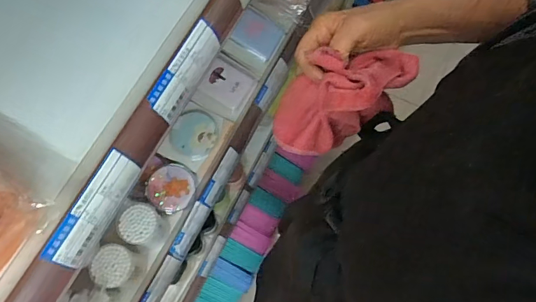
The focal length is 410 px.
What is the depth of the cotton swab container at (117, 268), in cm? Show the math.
Endpoints: (90, 264), (145, 263)
True size ~ 7.1 cm
Size in pixels = sqrt((145 - 90)**2 + (264 - 263)**2) = 55 px
Depth = focal length * true size / size in pixels = 410 * 7.1 / 55 = 52.9 cm
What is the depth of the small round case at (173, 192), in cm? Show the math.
Endpoints: (145, 188), (195, 188)
True size ~ 7.4 cm
Size in pixels = 195 - 145 = 50 px
Depth = focal length * true size / size in pixels = 410 * 7.4 / 50 = 60.7 cm
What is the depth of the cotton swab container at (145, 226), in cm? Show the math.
Endpoints: (116, 225), (168, 225)
True size ~ 7.0 cm
Size in pixels = 168 - 116 = 52 px
Depth = focal length * true size / size in pixels = 410 * 7.0 / 52 = 55.2 cm
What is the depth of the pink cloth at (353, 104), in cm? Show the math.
Endpoints: (276, 141), (417, 57)
True size ~ 16.6 cm
Size in pixels = sqrt((417 - 276)**2 + (141 - 57)**2) = 164 px
Depth = focal length * true size / size in pixels = 410 * 16.6 / 164 = 41.5 cm
